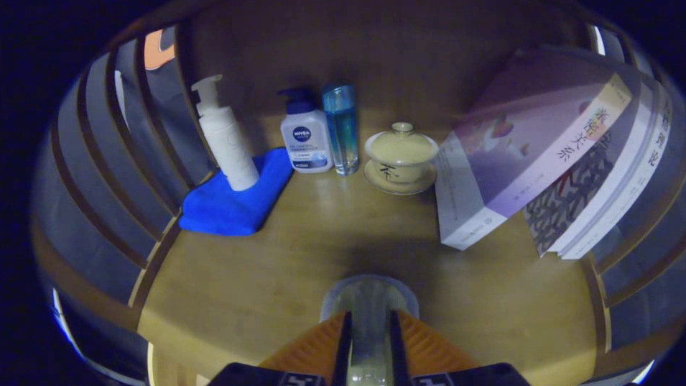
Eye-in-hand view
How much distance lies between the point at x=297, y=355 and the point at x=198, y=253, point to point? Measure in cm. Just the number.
21.3
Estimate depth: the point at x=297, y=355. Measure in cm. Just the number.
7.9
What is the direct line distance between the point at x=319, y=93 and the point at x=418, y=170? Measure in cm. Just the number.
16.1
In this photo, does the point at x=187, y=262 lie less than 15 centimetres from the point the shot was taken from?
No
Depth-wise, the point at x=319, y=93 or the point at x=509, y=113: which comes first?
point at x=509, y=113
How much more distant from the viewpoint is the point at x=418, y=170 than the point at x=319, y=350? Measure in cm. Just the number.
14.4
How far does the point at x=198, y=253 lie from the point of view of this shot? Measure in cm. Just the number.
22.8
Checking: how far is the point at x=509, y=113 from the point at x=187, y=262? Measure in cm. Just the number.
37.3
